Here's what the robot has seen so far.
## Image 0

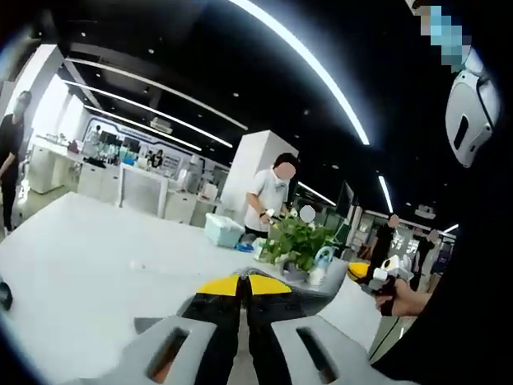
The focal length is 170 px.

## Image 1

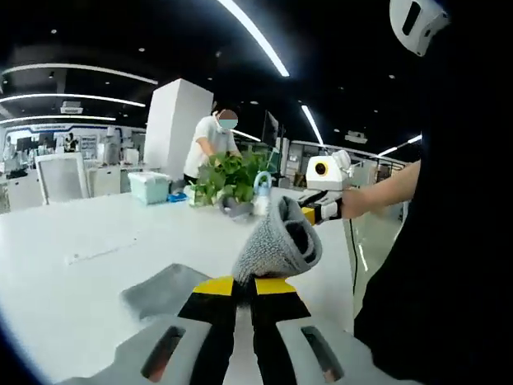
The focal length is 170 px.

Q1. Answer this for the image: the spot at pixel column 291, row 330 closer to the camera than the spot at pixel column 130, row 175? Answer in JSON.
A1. {"answer": true}

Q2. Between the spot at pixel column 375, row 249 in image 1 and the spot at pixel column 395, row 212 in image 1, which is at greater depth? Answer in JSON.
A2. {"answer": "spot at pixel column 395, row 212 in image 1"}

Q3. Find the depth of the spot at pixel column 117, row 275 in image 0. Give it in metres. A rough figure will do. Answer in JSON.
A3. {"answer_m": 0.3}

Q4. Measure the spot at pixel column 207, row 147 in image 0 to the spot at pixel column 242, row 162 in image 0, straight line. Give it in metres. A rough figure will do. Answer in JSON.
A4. {"answer_m": 2.4}

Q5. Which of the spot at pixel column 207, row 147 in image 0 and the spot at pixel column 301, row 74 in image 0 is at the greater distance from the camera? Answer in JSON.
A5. {"answer": "spot at pixel column 207, row 147 in image 0"}

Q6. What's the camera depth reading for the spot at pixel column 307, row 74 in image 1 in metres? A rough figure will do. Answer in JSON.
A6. {"answer_m": 2.5}

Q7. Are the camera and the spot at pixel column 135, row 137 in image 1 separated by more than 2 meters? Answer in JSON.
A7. {"answer": true}

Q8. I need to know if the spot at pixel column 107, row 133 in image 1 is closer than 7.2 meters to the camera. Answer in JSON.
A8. {"answer": true}

